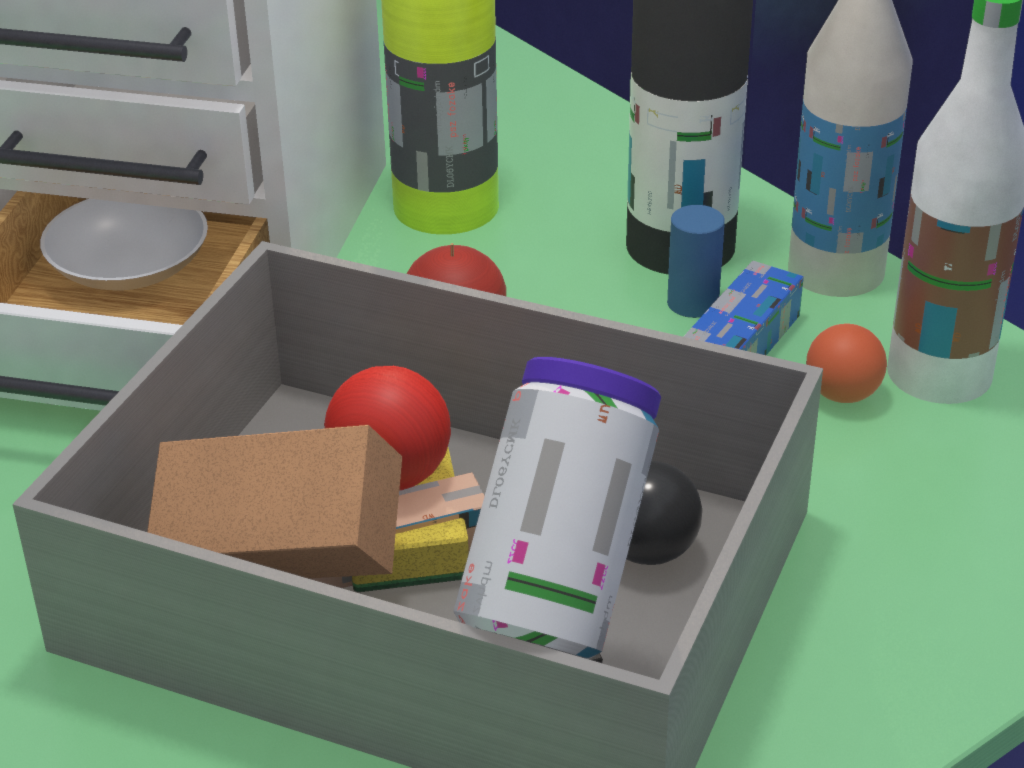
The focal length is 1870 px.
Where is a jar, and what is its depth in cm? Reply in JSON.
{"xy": [560, 506], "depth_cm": 98.9}
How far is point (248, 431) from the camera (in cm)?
132.1
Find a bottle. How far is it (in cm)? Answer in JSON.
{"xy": [962, 224], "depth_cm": 125.2}
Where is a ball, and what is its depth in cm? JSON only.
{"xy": [848, 362], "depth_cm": 130.6}
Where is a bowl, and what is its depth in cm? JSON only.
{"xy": [122, 243], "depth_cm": 148.0}
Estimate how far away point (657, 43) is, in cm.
136.4
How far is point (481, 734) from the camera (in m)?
1.04
